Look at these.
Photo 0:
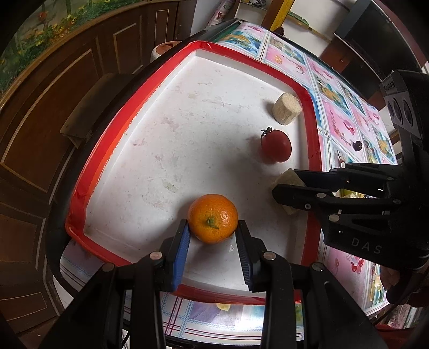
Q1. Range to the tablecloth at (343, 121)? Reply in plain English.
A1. The distance from the camera to the tablecloth at (343, 121) is 0.265 m.

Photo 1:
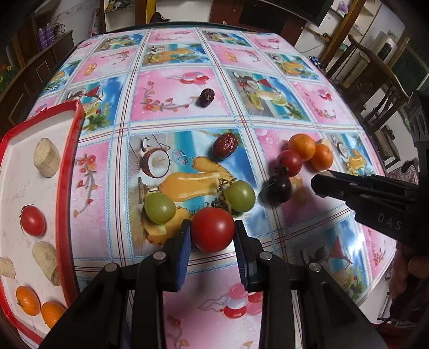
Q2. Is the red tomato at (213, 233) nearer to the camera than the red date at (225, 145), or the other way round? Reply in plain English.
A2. Checking the red date at (225, 145) against the red tomato at (213, 233), the one with less depth is the red tomato.

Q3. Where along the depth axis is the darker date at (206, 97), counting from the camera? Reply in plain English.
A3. The darker date at (206, 97) appears at a camera distance of 0.183 m.

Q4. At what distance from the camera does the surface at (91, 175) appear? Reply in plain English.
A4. The surface at (91, 175) appears at a camera distance of 0.135 m.

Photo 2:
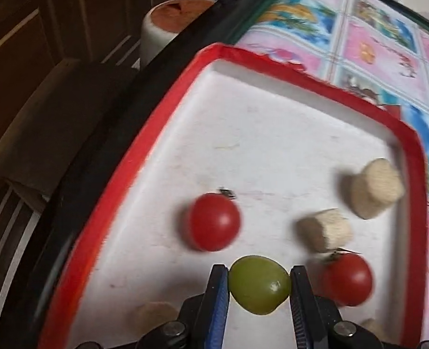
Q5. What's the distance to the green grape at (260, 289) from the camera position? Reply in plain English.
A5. The camera is separated from the green grape at (260, 289) by 0.106 m.

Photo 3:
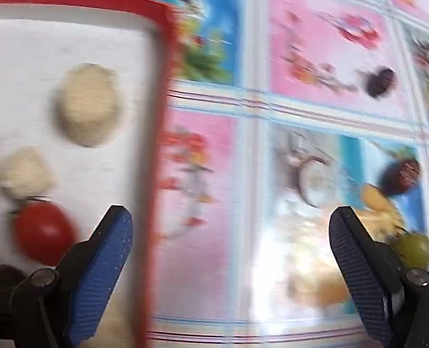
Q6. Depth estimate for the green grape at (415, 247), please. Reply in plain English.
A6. The distance between the camera and the green grape at (415, 247) comes out to 0.176 m.

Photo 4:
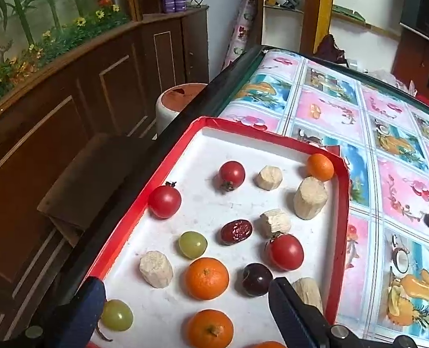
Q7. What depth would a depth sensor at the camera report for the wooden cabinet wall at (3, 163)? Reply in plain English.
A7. The wooden cabinet wall at (3, 163) sits 0.595 m from the camera.

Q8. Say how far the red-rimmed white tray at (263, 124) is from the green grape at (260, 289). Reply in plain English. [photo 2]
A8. distance from the red-rimmed white tray at (263, 124) to the green grape at (260, 289) is roughly 0.143 m

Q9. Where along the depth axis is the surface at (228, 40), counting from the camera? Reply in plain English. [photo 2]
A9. Looking through the camera, the surface at (228, 40) is about 0.284 m away.

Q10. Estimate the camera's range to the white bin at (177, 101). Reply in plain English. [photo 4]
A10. The photo places the white bin at (177, 101) at a depth of 0.858 m.

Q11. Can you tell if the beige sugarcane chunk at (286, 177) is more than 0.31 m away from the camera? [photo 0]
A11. no

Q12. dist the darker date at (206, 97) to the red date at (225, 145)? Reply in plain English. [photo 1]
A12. Going straight from the darker date at (206, 97) to the red date at (225, 145) covers 0.076 m.

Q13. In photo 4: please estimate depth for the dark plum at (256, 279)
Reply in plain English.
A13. The camera sees the dark plum at (256, 279) at a depth of 0.190 m.

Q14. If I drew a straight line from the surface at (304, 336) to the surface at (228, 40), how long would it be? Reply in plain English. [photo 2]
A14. Straight-line distance, the surface at (304, 336) to the surface at (228, 40): 0.283 m.

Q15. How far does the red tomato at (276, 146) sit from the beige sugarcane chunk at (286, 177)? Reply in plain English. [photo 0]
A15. The Euclidean distance from the beige sugarcane chunk at (286, 177) to the red tomato at (276, 146) measures 0.031 m.

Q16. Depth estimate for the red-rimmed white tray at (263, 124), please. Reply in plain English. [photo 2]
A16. The depth at the red-rimmed white tray at (263, 124) is 0.220 m.

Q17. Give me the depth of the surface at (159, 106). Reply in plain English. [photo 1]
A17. Looking through the camera, the surface at (159, 106) is about 0.182 m away.

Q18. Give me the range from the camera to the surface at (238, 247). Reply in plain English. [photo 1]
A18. The distance between the camera and the surface at (238, 247) comes out to 0.093 m.

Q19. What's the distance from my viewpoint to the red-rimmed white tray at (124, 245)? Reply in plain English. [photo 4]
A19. The red-rimmed white tray at (124, 245) has a depth from the camera of 0.218 m.

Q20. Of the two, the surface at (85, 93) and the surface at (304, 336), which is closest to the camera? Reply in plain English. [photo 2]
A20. The surface at (85, 93) and the surface at (304, 336) differ in depth, and the closer of them is the surface at (304, 336).

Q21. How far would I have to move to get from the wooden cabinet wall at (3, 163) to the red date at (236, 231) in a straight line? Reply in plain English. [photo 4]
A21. The distance separating the wooden cabinet wall at (3, 163) and the red date at (236, 231) is roughly 0.769 m.

